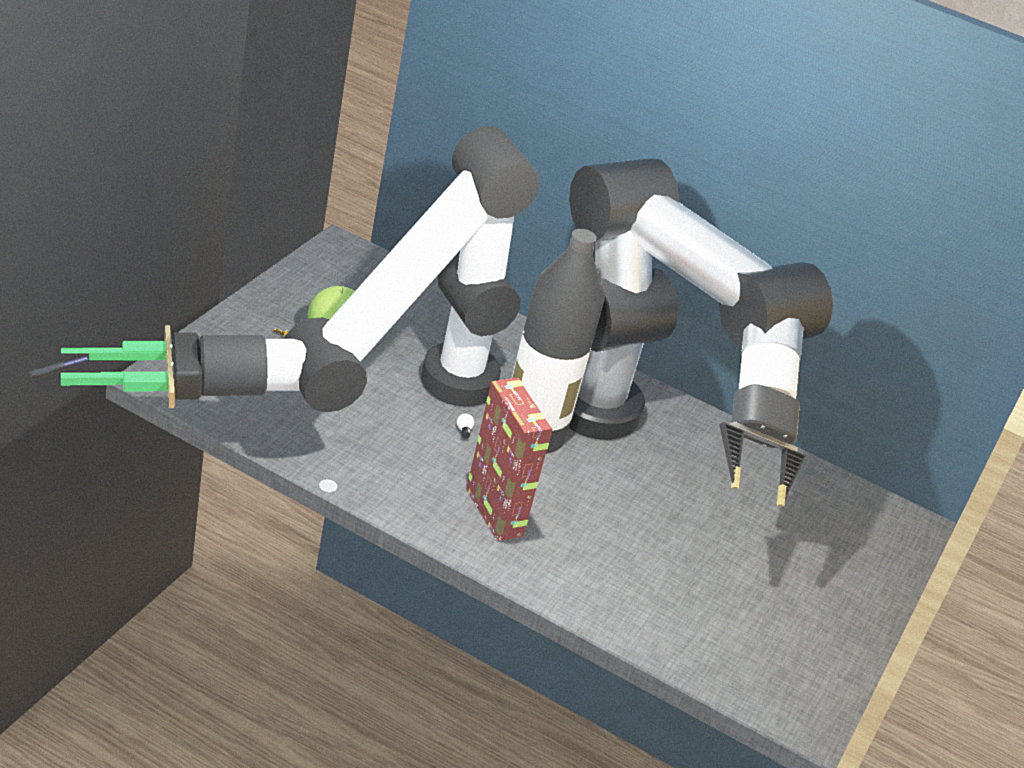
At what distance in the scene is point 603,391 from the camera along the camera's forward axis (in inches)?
83.36

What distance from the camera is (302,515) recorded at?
10.373 feet

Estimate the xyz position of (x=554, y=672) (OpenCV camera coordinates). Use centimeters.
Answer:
(7.6, 51.5, 287.3)

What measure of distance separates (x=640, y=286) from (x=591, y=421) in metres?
0.197

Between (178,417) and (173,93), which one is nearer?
(178,417)

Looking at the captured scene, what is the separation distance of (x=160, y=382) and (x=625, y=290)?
588mm

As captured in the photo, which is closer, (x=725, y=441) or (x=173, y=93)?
(x=725, y=441)

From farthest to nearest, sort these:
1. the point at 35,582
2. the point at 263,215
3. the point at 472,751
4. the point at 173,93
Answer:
the point at 263,215 → the point at 472,751 → the point at 35,582 → the point at 173,93

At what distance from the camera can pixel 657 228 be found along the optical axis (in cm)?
199.7

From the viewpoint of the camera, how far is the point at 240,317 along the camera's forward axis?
2195mm

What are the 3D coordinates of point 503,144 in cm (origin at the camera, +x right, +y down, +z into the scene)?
(-1.0, -28.9, 194.5)

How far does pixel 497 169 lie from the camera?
6.265 ft

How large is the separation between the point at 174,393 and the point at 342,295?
1.216ft

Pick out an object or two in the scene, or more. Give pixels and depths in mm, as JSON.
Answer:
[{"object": "bulb", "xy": [465, 425], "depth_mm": 2079}, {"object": "box", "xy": [508, 458], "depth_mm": 1886}]

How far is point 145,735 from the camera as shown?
8.782 ft

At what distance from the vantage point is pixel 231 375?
1.879 metres

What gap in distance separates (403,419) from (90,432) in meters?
0.617

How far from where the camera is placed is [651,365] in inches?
96.53
